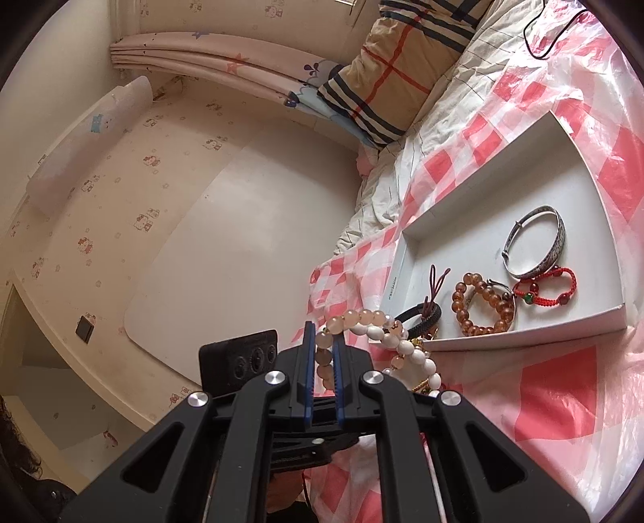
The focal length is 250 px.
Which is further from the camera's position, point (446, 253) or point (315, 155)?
point (315, 155)

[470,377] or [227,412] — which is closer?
[227,412]

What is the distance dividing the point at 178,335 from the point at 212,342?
0.132 meters

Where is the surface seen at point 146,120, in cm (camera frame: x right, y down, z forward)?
(-106.4, -89.5, 100.1)

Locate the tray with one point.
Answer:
[523,326]

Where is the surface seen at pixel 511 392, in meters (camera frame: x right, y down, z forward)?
(0.125, 0.082, 0.114)

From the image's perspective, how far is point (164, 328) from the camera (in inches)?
28.89

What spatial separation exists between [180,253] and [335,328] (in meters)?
0.914

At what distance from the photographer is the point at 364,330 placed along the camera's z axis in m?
0.122

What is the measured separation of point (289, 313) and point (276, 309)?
4.9cm

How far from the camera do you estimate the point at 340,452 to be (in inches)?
8.82

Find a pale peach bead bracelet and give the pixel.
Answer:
(325, 346)

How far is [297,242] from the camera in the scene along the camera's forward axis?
99.1 cm

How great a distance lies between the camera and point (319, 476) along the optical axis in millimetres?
231

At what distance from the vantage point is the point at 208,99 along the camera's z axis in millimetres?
1169

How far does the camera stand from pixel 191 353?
73.9 cm

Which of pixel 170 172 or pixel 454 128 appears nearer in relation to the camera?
pixel 454 128

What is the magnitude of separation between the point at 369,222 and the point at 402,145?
0.363 meters

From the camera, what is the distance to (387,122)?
796mm
